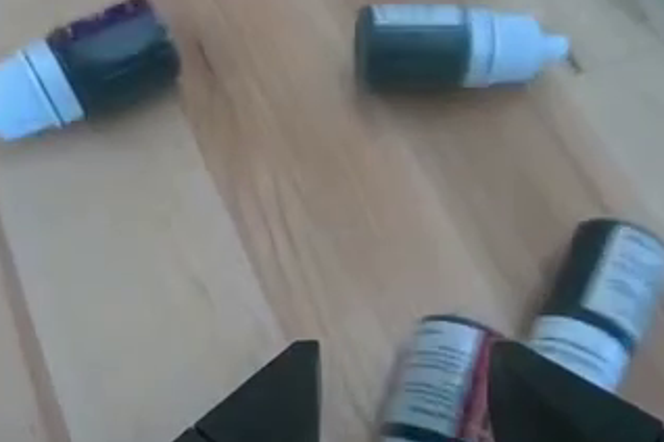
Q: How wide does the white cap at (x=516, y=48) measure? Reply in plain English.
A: 15 mm
